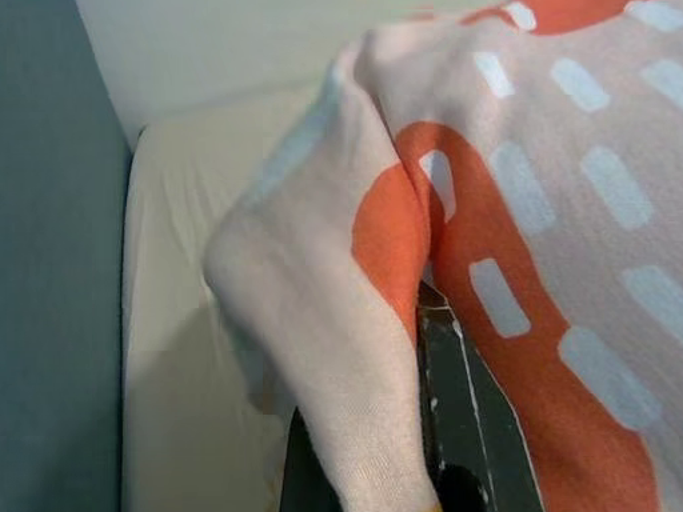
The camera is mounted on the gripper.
Of the two, the spot at pixel (563, 151) and the spot at pixel (682, 430), which is closest to the camera?
spot at pixel (682, 430)

Report the depth value at the spot at pixel (654, 126). [millimetres] Just the number.
102

Give me the range from the camera to the spot at pixel (610, 491). [millimetres] Just the number.
75

Can you estimate how far the spot at pixel (654, 126) is from the spot at pixel (610, 491) in millimetres? Just the number.
68

